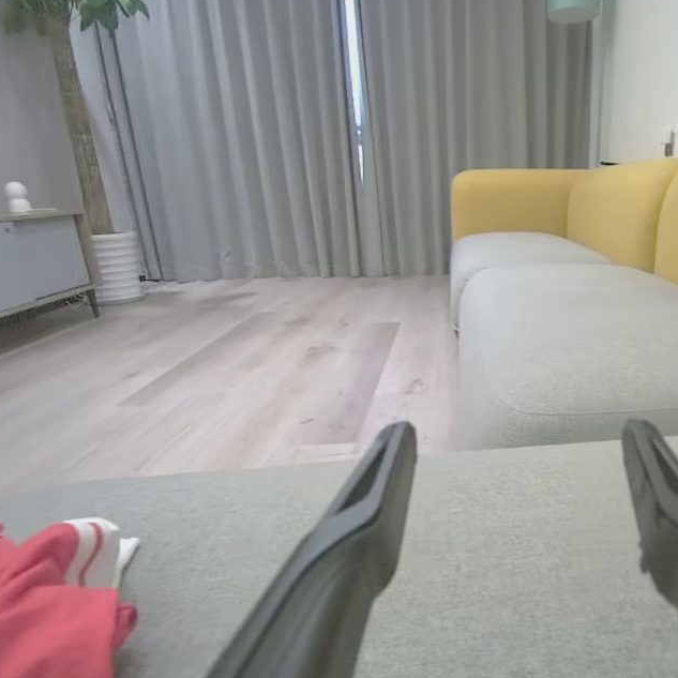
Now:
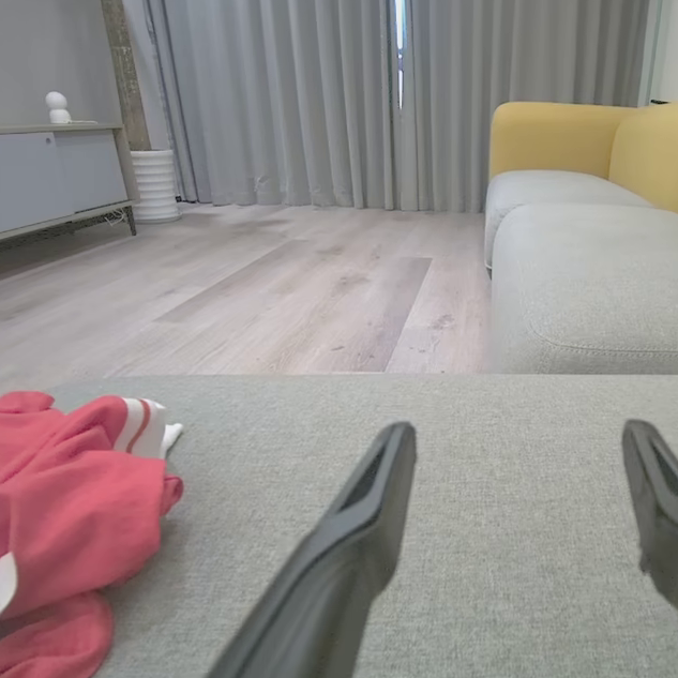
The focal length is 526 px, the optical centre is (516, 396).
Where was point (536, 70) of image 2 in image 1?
[490, 138]
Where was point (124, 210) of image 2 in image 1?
[86, 293]
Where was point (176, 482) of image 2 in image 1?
[129, 611]
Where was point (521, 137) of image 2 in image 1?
[480, 202]
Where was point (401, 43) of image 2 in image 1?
[359, 119]
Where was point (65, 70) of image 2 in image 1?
[25, 160]
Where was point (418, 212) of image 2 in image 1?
[384, 277]
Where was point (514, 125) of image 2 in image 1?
[473, 191]
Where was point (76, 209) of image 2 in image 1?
[37, 295]
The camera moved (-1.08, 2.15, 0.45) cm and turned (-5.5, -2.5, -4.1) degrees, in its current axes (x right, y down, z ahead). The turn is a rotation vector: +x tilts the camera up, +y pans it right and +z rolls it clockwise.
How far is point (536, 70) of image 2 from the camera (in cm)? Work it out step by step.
In image 1: (490, 138)
Lens distortion: small
Without the rotation = (490, 138) rotated by (5.5, 2.5, 4.1) degrees = (534, 72)
Disparity in x = 534 - 536 = -2 px, too small to triangulate
Depth by eye ~ 320.4 cm
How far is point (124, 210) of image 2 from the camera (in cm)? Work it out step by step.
In image 1: (86, 293)
Lens distortion: too large to triangulate
Depth by eye ~ 242.7 cm
